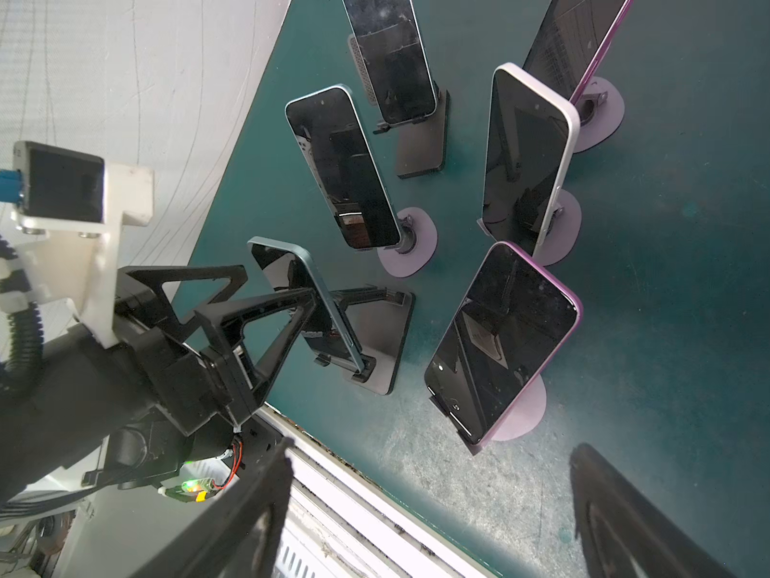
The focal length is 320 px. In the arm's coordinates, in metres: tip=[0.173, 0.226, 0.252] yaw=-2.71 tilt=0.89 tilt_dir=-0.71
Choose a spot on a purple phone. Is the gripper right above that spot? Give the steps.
Purple phone: at (503, 340)
Where the gripper would land: (546, 414)
Gap right in the image ~ -0.007 m
Gap up in the image ~ 0.049 m
Image right, in the arm's axes = (cos(yaw), sin(yaw)) = (cos(-2.71), sin(-2.71)) = (-0.908, -0.418)
Image up, in the arm's axes = (-sin(yaw), cos(yaw)) = (0.418, -0.908)
Move = gap right * image right + gap up * image up = -0.007 * (-0.908, -0.418) + 0.049 * (0.418, -0.908) = (0.027, -0.042) m
New position = tip + move = (0.173, 0.226) + (0.027, -0.042) = (0.200, 0.184) m
Length of the move = sqrt(0.027**2 + (-0.042)**2) = 0.050 m
Lined up (within 0.02 m)? 0.050 >= 0.02, so no
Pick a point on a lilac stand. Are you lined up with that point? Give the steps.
Lilac stand: at (528, 415)
Where the gripper would land: (546, 414)
Gap right in the image ~ -0.016 m
Gap up in the image ~ -0.002 m
Image right, in the arm's axes = (cos(yaw), sin(yaw)) = (cos(-2.71), sin(-2.71)) = (-0.908, -0.418)
Image up, in the arm's axes = (-sin(yaw), cos(yaw)) = (0.418, -0.908)
Move = gap right * image right + gap up * image up = -0.016 * (-0.908, -0.418) + (-0.002) * (0.418, -0.908) = (0.014, 0.009) m
New position = tip + move = (0.173, 0.226) + (0.014, 0.009) = (0.187, 0.235) m
Length of the move = sqrt(0.014**2 + 0.009**2) = 0.017 m
Lined up (within 0.02 m)? 0.017 < 0.02, so yes
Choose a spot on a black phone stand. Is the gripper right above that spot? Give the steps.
Black phone stand: at (382, 346)
Where the gripper would land: (546, 414)
Gap right in the image ~ -0.176 m
Gap up in the image ~ 0.068 m
Image right, in the arm's axes = (cos(yaw), sin(yaw)) = (cos(-2.71), sin(-2.71)) = (-0.908, -0.418)
Image up, in the arm's axes = (-sin(yaw), cos(yaw)) = (0.418, -0.908)
Move = gap right * image right + gap up * image up = -0.176 * (-0.908, -0.418) + 0.068 * (0.418, -0.908) = (0.188, 0.012) m
New position = tip + move = (0.173, 0.226) + (0.188, 0.012) = (0.361, 0.238) m
Length of the move = sqrt(0.188**2 + 0.012**2) = 0.188 m
Lined up (within 0.02 m)? 0.188 >= 0.02, so no
